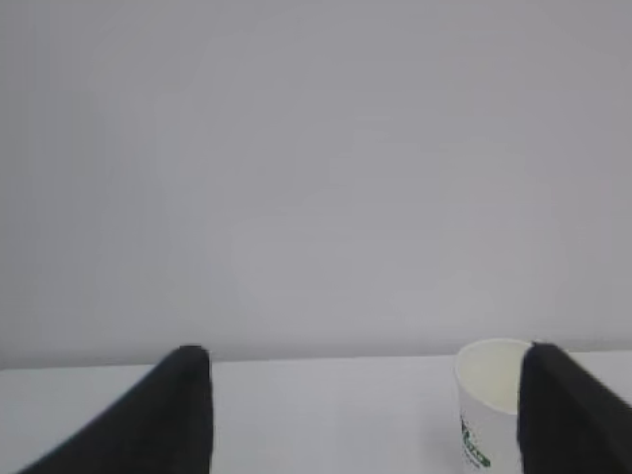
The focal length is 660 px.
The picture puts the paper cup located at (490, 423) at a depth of 46.4 cm.
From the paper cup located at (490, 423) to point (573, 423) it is 39.5 cm.
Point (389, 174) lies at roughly 62.7 cm from the camera.
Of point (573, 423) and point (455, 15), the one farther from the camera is point (455, 15).
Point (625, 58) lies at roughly 56.5 cm from the camera.
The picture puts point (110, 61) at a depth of 58.5 cm.
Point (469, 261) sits 67.0 cm from the camera.
